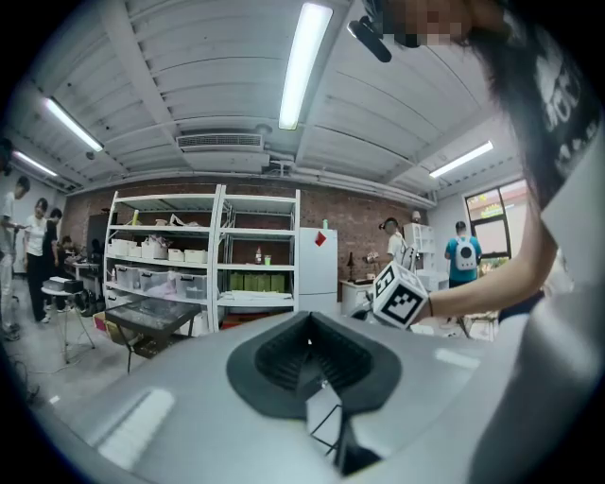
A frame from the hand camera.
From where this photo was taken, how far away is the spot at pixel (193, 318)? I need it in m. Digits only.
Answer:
1.01
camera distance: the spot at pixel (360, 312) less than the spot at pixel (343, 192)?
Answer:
yes
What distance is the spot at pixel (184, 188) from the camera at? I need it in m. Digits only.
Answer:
2.07
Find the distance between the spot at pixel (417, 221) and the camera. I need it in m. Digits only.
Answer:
3.20
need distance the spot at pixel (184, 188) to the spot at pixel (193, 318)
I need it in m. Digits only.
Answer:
2.32
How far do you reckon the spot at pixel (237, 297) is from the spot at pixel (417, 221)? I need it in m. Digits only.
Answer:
4.29
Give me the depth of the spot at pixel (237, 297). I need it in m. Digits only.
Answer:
1.54
